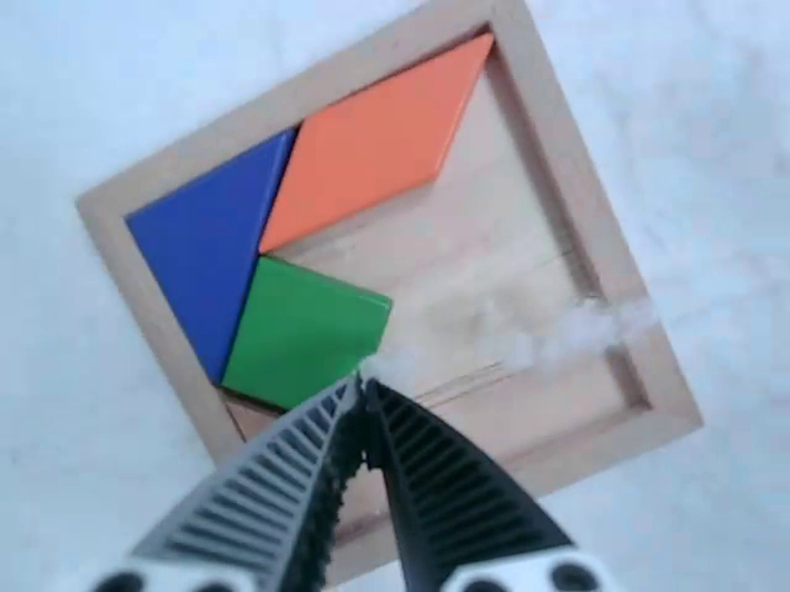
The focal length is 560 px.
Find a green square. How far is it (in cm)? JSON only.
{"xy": [303, 328], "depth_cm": 15.2}
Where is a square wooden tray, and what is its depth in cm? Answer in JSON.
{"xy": [575, 184], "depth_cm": 14.5}
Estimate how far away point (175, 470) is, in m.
0.164
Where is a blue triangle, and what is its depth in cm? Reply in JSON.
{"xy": [203, 247], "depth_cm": 14.9}
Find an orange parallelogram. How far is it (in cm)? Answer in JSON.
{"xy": [370, 142], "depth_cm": 14.4}
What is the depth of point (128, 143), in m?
0.148
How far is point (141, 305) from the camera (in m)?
0.155
